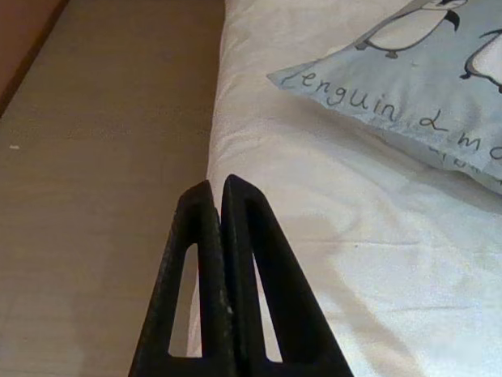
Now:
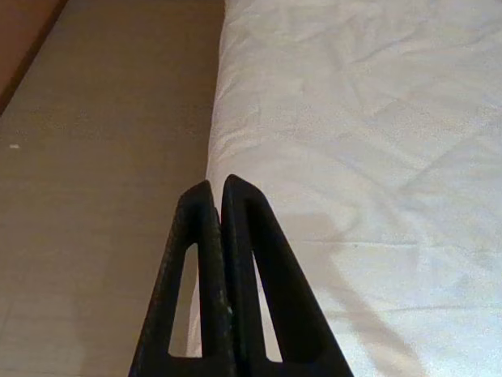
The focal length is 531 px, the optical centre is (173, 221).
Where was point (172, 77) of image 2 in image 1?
[172, 78]
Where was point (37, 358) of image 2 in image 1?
[37, 358]
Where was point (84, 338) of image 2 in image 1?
[84, 338]
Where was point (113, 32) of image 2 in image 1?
[114, 33]
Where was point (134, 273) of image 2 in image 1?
[134, 274]
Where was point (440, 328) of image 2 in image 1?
[440, 329]
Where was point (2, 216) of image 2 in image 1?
[2, 216]
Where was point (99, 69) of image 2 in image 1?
[99, 70]
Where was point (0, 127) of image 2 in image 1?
[0, 128]
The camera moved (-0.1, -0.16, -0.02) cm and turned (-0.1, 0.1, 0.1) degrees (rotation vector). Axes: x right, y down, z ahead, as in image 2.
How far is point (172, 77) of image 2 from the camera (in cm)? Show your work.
Match in image 1: (172, 78)
Lens distortion: small
With the camera's turn undone = (172, 78) rotated by (0.1, -0.1, -0.1) degrees = (171, 77)
Parallax in x = 171 - 172 = -1 px, too small to triangulate
Depth ≈ 172.0 cm
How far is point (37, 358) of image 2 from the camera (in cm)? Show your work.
Match in image 1: (37, 358)
Lens distortion: small
With the camera's turn undone = (37, 358) rotated by (0.1, -0.1, -0.1) degrees = (36, 357)
Parallax in x = 36 - 37 = -1 px, too small to triangulate
Depth ≈ 106.5 cm
